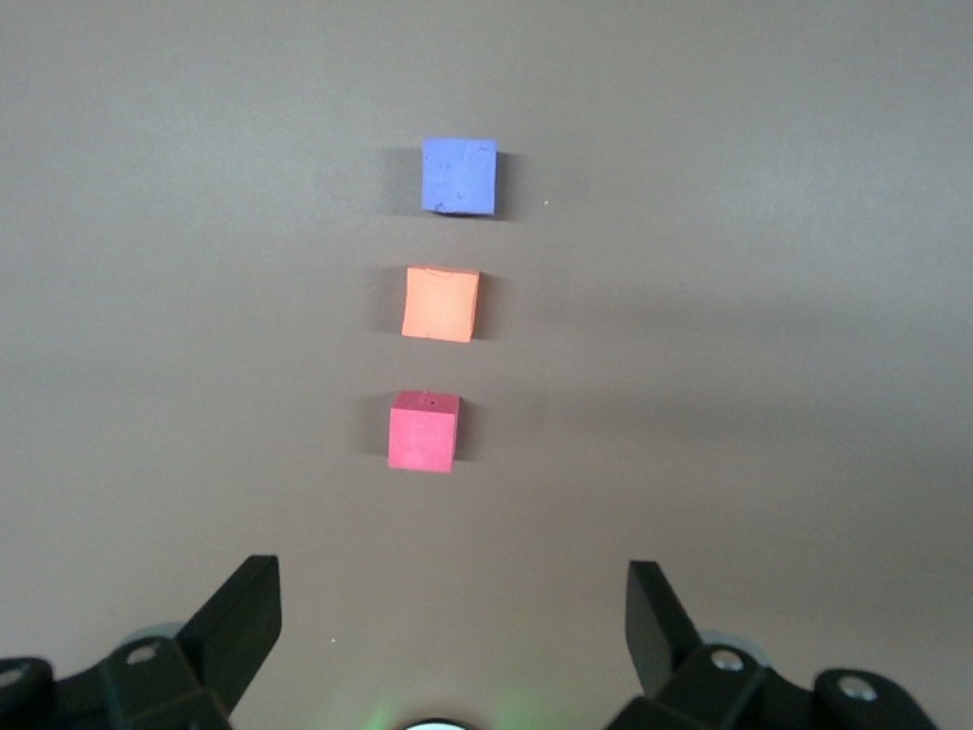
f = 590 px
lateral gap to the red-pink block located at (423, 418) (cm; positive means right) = -5.3
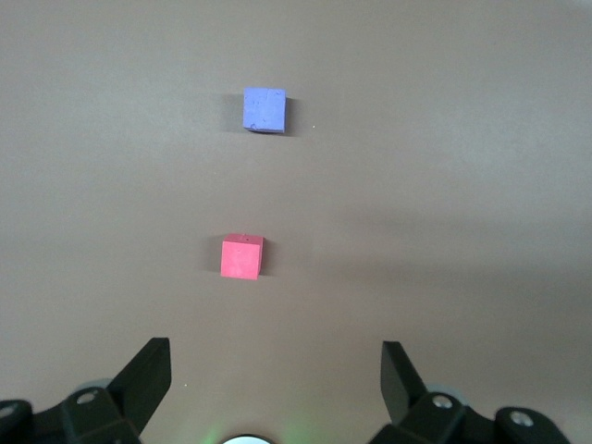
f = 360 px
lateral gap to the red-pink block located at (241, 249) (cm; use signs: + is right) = -8.2
